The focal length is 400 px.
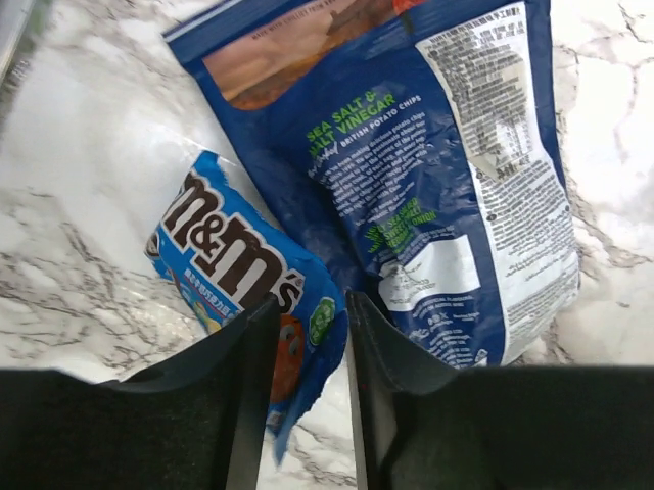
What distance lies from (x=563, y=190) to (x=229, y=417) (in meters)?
0.17

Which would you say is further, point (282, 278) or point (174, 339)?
point (174, 339)

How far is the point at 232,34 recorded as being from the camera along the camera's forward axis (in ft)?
0.59

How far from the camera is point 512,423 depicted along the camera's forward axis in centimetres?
3.7

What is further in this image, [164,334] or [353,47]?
[164,334]

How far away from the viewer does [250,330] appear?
10.7 centimetres

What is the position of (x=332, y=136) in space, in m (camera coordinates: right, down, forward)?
(0.001, -0.042, 0.148)

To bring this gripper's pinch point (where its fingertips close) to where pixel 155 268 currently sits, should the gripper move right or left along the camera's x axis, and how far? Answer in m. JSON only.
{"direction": "left", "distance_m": 0.077}

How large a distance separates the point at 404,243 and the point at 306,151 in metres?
0.05

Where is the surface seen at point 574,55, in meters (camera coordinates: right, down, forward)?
(0.138, -0.110, 0.224)

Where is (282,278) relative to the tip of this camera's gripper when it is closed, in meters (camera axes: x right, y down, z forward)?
(-0.010, -0.008, -0.002)

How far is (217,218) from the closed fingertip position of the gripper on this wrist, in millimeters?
51

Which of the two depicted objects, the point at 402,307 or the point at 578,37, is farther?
the point at 578,37

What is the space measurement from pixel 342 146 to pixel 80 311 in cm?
15.0

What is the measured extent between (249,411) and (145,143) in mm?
137

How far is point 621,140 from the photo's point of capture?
23.9 cm

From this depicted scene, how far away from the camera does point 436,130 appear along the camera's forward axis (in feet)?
0.49

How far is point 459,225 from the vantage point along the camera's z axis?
16.0 centimetres

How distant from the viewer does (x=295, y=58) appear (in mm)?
182

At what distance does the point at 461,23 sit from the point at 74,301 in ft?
0.69

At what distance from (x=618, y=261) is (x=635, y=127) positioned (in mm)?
83

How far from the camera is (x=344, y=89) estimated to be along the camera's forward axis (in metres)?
0.15

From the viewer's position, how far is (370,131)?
148mm

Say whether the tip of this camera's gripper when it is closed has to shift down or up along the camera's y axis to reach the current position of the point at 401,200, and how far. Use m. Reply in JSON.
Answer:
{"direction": "up", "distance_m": 0.038}

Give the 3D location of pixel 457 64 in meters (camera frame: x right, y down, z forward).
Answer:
(0.048, -0.070, 0.149)
